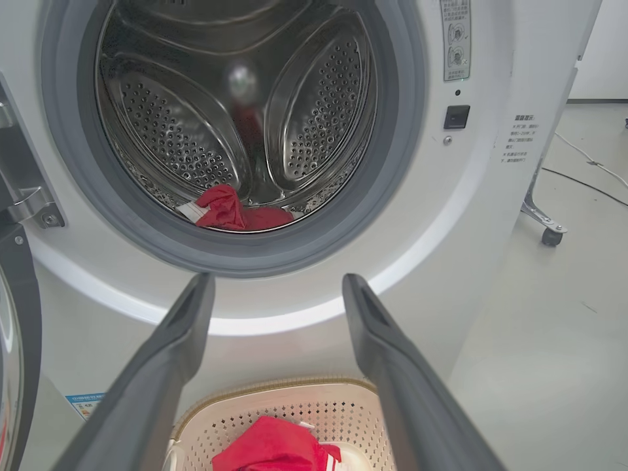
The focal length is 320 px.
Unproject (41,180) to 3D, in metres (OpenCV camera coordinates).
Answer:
(-0.238, -0.049, 0.254)

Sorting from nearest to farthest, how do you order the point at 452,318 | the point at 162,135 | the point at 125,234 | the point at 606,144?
the point at 125,234
the point at 452,318
the point at 162,135
the point at 606,144

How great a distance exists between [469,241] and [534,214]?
2.680ft

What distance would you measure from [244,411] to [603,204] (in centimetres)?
145.3

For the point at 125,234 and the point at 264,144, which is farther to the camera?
the point at 264,144

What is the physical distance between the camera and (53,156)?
0.253 metres

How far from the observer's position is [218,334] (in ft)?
1.190

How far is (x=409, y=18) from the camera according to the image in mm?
255

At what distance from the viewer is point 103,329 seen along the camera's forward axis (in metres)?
0.327

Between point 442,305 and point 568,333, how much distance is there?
477 millimetres

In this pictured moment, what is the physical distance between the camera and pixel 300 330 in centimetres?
38.4

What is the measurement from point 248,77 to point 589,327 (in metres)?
0.863

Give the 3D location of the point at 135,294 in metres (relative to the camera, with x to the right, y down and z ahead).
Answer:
(-0.200, 0.066, 0.334)

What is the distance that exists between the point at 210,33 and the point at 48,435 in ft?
2.319

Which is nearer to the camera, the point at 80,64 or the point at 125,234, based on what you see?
the point at 80,64

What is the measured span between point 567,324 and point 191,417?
2.561 ft

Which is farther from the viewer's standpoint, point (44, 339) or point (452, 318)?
point (452, 318)

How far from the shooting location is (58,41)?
0.700 feet

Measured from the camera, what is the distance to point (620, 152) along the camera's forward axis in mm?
1721

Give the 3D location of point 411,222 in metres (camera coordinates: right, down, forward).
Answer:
(0.105, -0.012, 0.358)

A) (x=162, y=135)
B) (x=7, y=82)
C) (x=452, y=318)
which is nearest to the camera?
(x=7, y=82)

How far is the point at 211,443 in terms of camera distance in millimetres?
395

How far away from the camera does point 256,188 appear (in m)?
0.671
